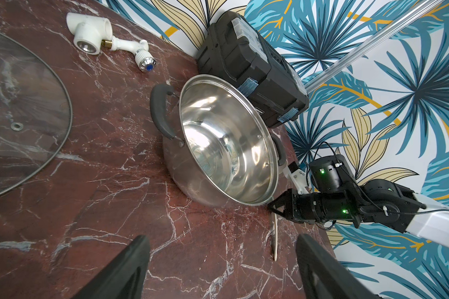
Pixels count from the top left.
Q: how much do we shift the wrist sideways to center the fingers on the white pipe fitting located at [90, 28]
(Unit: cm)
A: left 23.1
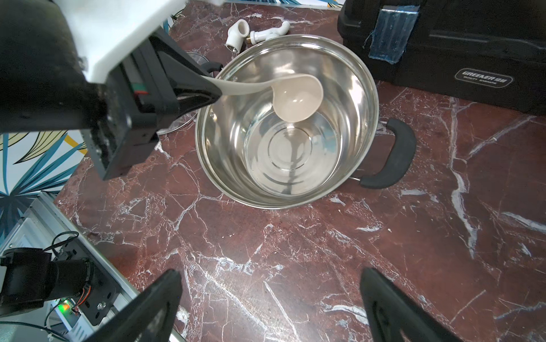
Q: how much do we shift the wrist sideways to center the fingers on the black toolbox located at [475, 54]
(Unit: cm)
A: right 26.3
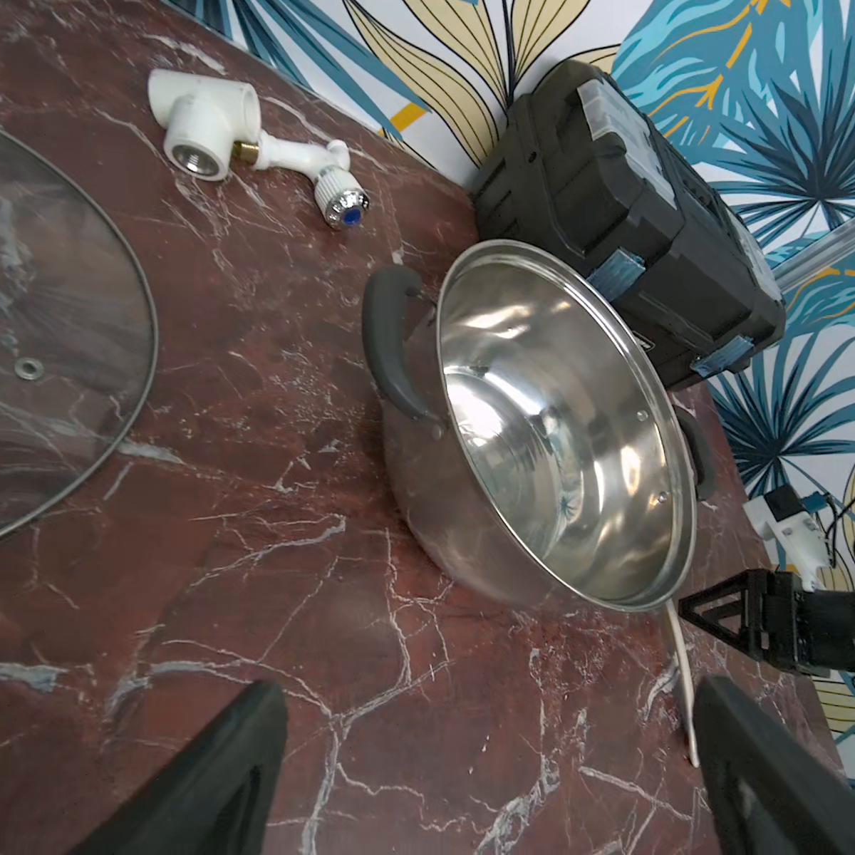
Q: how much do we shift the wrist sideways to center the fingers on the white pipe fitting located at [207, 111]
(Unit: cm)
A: left 18.6
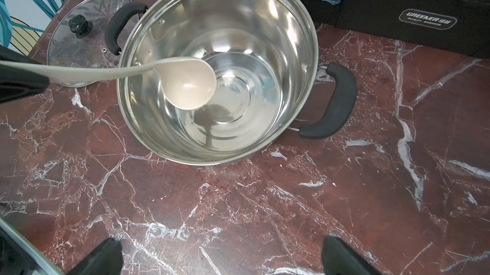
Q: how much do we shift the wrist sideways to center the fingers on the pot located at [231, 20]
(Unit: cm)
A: right 1.8
